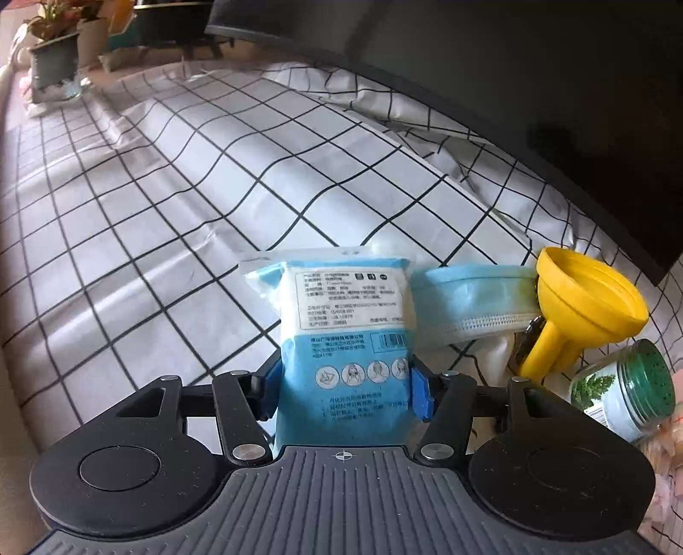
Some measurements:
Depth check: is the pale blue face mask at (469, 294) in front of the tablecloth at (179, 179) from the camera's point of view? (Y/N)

Y

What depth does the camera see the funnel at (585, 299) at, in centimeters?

~14.3 centimeters

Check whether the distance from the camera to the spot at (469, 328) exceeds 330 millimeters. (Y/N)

N

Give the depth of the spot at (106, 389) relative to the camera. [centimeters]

~12.2 centimeters

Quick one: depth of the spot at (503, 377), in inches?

~7.4 inches

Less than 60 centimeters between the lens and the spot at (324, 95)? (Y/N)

Y

